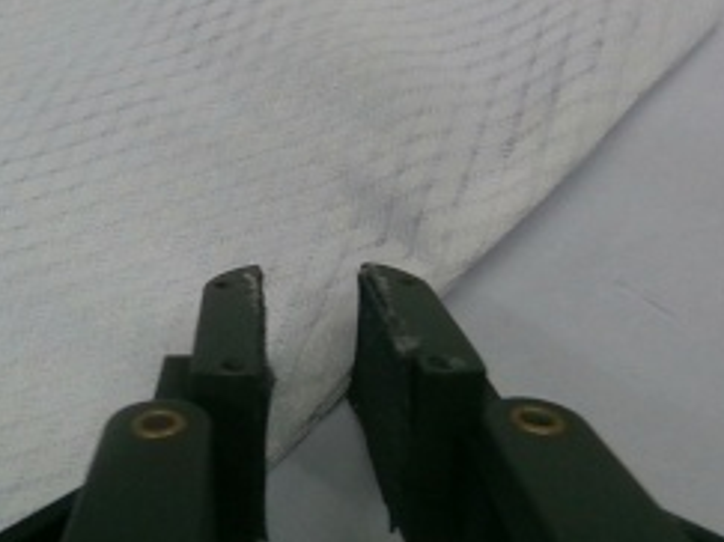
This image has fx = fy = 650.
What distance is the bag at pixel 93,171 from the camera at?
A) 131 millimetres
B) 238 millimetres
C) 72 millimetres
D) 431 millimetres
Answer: A) 131 millimetres
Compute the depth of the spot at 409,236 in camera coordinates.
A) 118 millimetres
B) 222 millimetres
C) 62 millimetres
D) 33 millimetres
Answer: A) 118 millimetres
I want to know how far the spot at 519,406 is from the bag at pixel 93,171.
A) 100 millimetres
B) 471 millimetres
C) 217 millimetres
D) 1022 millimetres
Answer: A) 100 millimetres
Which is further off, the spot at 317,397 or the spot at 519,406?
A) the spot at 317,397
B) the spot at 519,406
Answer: A) the spot at 317,397
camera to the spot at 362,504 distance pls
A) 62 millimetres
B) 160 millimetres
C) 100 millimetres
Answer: C) 100 millimetres
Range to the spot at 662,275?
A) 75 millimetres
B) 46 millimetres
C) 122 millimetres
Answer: C) 122 millimetres
